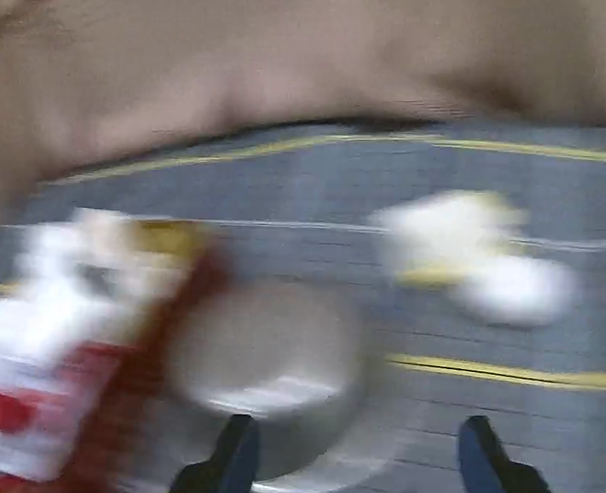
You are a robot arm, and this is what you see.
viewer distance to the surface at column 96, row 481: 182 mm.
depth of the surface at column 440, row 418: 193 mm.
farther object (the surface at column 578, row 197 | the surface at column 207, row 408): The surface at column 578, row 197.
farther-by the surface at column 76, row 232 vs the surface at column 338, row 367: 92 mm.
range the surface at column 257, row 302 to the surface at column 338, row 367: 62 mm.
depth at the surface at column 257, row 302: 229 mm.
